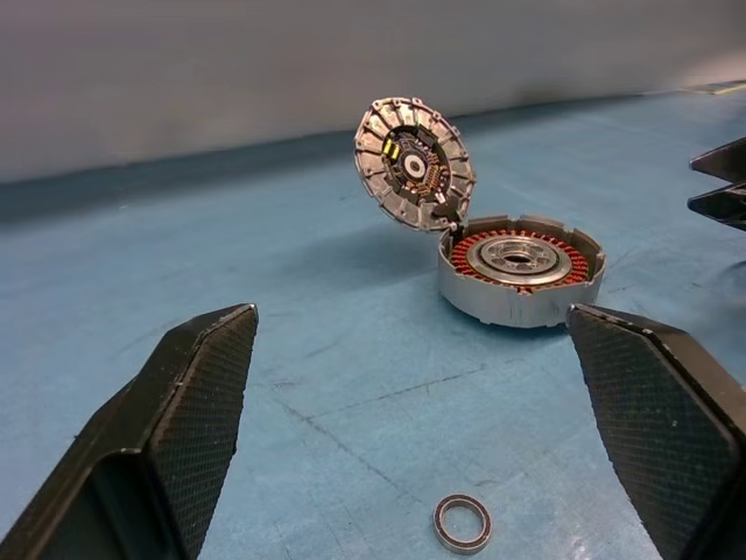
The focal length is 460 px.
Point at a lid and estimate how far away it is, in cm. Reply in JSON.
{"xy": [413, 166], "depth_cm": 30.5}
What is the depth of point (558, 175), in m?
0.468
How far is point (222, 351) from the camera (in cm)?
8.5
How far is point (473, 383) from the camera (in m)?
0.227
